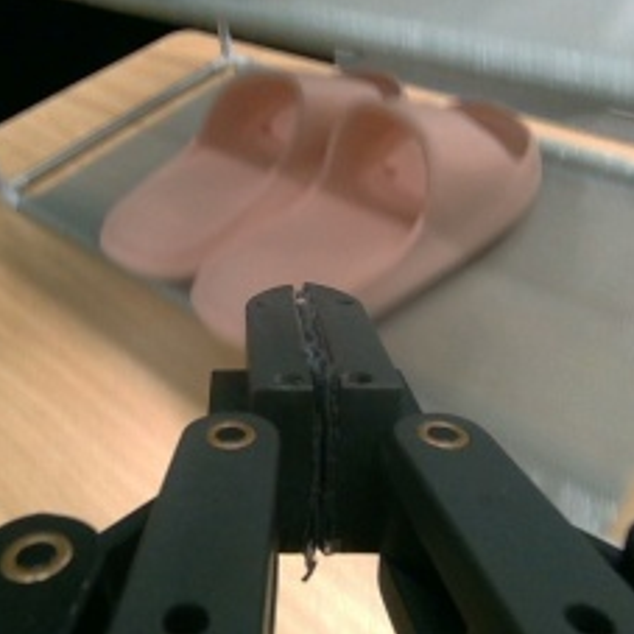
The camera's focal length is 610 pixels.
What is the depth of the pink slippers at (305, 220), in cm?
34.7
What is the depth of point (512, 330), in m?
0.32
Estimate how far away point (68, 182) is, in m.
0.48
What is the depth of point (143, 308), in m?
0.37
